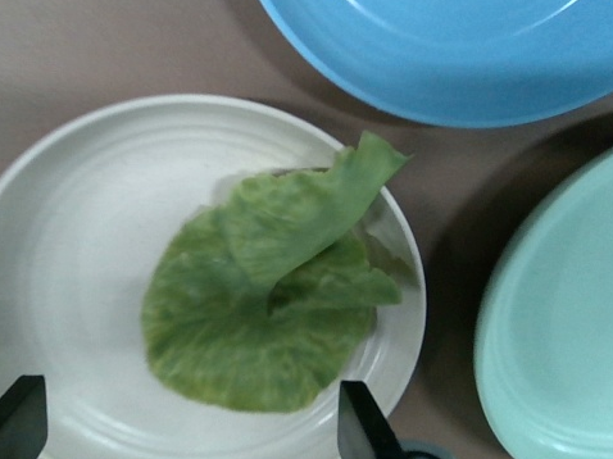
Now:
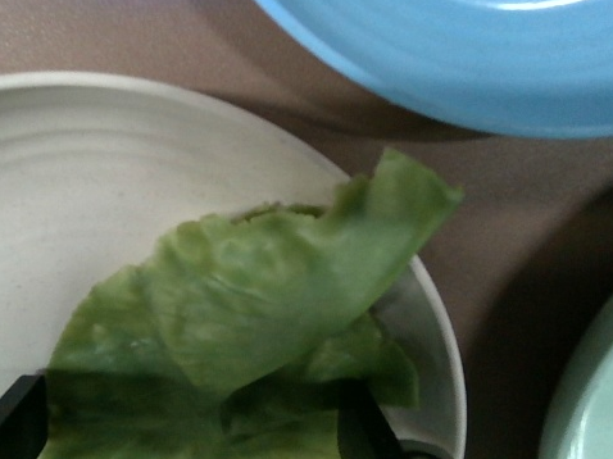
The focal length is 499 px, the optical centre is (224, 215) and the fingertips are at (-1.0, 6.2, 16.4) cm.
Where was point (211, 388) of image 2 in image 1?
[262, 280]
